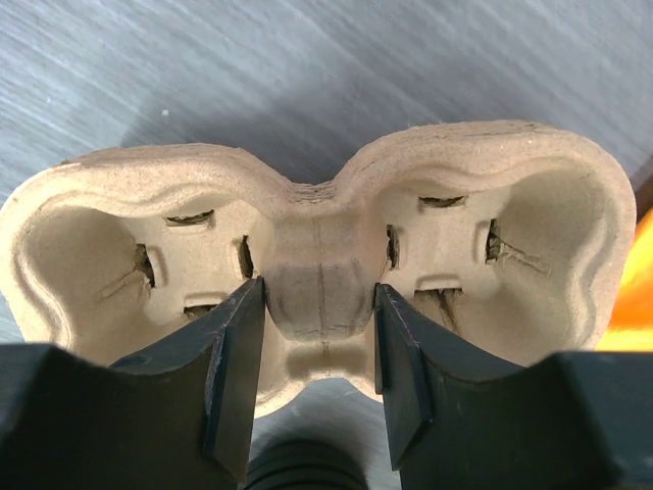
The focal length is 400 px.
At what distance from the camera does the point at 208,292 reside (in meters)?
0.176

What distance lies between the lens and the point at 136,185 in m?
0.119

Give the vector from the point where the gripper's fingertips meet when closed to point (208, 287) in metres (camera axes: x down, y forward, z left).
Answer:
(0.001, 0.026, 0.050)

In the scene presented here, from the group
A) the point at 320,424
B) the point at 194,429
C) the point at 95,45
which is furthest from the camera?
the point at 320,424

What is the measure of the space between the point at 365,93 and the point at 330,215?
0.079 metres

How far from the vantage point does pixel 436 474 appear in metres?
0.075

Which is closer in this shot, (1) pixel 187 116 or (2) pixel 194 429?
(2) pixel 194 429

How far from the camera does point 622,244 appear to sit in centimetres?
13.0

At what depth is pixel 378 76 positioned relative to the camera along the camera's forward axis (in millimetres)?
176

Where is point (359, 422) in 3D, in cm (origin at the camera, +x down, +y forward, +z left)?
(11.1, 25.0, -2.0)

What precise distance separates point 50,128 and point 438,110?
0.176 m

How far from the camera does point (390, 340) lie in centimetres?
11.5

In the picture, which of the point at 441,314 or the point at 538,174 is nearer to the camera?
the point at 538,174

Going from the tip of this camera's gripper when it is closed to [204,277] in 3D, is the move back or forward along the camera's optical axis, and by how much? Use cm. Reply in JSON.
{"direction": "forward", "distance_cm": 2.4}

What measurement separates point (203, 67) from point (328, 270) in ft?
0.354

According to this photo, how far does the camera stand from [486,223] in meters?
0.168

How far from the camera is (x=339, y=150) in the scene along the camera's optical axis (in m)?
0.187

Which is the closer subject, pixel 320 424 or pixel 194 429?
pixel 194 429

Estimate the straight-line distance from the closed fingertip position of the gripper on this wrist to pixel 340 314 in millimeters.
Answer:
14

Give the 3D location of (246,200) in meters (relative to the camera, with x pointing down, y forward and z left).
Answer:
(-0.014, 0.125, 0.026)

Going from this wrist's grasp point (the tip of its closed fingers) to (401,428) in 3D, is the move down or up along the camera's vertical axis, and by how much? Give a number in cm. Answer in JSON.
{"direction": "down", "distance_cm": 2.7}

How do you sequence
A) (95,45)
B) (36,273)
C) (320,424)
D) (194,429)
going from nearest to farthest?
(194,429), (36,273), (95,45), (320,424)

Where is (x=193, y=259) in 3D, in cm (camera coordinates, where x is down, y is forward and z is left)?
(0.7, 17.0, 5.7)

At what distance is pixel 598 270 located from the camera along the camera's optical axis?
0.134 m

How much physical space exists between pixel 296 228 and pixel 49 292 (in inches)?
3.37

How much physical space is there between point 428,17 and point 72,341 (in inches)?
7.35

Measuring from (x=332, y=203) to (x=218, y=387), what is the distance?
65mm
